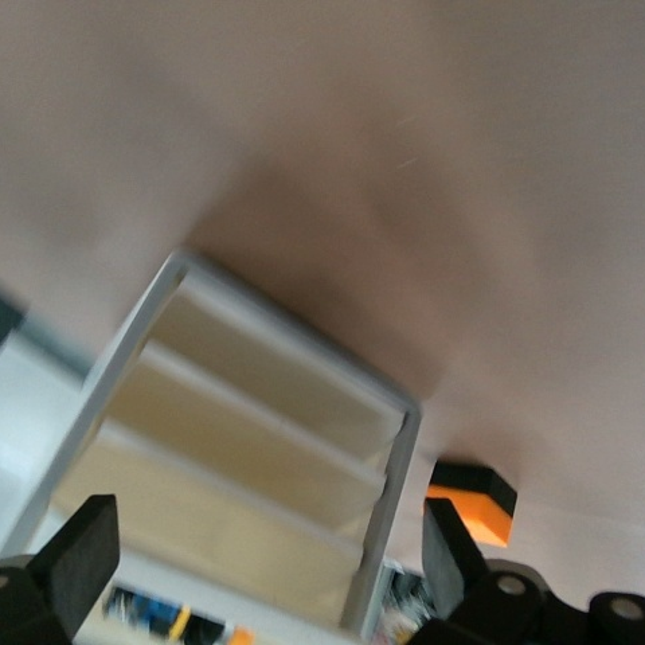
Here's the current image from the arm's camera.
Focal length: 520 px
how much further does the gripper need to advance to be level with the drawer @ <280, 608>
Estimated 0.235 metres.
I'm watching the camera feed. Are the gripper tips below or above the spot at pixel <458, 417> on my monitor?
In the picture, the gripper tips are below the spot at pixel <458, 417>.
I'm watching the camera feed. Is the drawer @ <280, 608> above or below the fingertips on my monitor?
The drawer @ <280, 608> appears below the fingertips in the shot.
